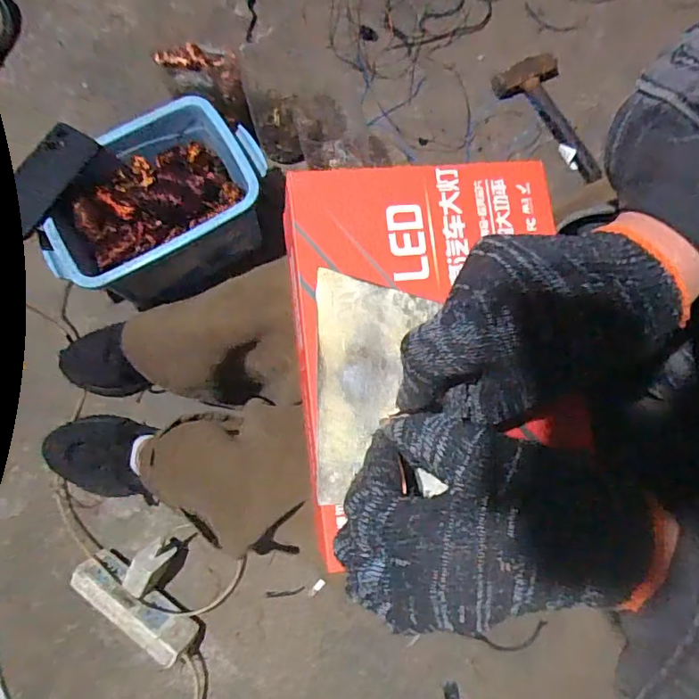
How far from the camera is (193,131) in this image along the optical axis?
68.9 centimetres

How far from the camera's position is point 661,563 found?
0.649 ft

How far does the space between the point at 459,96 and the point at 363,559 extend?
30.71 inches

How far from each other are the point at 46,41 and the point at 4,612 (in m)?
0.87

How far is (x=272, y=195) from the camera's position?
84.0 cm

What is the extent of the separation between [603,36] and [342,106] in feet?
1.52

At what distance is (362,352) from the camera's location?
0.27m

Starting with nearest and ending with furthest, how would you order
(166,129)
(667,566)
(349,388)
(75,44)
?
1. (667,566)
2. (349,388)
3. (166,129)
4. (75,44)

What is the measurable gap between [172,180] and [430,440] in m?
0.60

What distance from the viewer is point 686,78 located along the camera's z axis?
0.25 m

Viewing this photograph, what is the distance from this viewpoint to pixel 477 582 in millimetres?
193

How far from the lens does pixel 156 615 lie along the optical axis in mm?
638

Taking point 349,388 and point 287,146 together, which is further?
point 287,146

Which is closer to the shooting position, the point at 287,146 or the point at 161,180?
the point at 161,180

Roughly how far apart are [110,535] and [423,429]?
625 millimetres

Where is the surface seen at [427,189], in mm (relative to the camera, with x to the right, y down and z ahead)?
(44, -90, 292)

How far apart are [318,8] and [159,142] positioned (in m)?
0.38

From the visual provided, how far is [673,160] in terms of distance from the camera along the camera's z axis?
0.25 meters

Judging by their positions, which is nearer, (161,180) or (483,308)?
(483,308)

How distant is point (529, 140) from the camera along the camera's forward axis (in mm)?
805

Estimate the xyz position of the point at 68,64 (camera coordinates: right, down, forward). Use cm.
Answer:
(-46.1, -46.7, 84.8)

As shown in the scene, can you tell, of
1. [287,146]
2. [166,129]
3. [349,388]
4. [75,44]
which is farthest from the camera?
[75,44]

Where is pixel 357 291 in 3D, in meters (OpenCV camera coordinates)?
(0.005, -0.031, 0.276)
